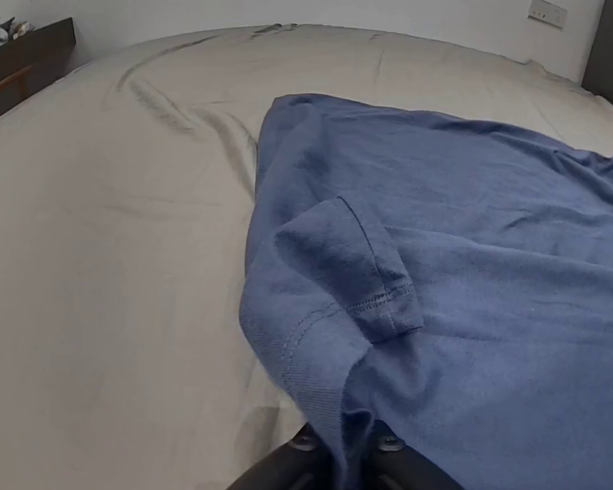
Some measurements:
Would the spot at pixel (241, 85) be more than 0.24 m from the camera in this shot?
Yep

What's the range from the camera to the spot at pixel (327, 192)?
Looking through the camera, the spot at pixel (327, 192) is about 0.221 m away.

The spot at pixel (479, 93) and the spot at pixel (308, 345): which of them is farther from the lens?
Of the spot at pixel (479, 93) and the spot at pixel (308, 345), the more remote from the camera is the spot at pixel (479, 93).

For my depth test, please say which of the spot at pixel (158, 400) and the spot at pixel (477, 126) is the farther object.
Comparing the spot at pixel (477, 126) and the spot at pixel (158, 400), the more distant object is the spot at pixel (477, 126).

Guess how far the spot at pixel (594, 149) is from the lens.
The spot at pixel (594, 149) has a depth from the camera of 0.346 m.

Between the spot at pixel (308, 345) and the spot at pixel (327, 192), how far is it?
Taking depth into account, the spot at pixel (327, 192) and the spot at pixel (308, 345) are 0.135 m apart.

